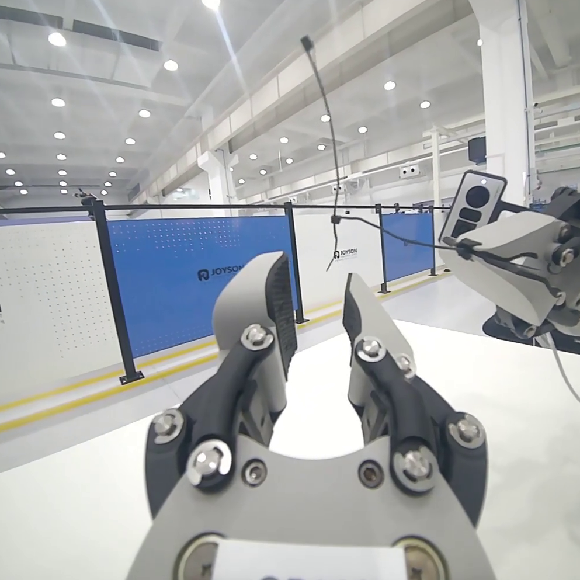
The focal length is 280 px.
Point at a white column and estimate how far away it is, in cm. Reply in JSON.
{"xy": [500, 56], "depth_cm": 389.1}
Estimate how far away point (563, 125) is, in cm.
426.3
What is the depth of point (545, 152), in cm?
448.1
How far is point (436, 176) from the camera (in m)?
5.292
